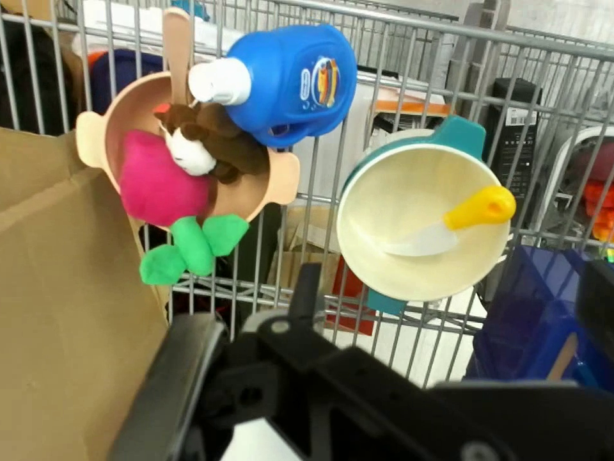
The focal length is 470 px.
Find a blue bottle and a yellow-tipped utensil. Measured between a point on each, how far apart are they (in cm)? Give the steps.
Blue bottle: pixel (283, 79), depth ≈ 26.7 cm
Yellow-tipped utensil: pixel (487, 209), depth ≈ 31.4 cm
Gap in the image plane ≈ 14.7 cm
Depth gap = 31.4 - 26.7 = 4.7 cm
Straight-line distance = √(gap in the image plane² + depth gap²) = √(14.7² + 4.7²) = 15.4 cm
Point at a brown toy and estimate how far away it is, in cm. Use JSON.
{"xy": [203, 123], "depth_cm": 29.9}
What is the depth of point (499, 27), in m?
0.836
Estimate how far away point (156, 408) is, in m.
0.087
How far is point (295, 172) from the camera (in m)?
0.329
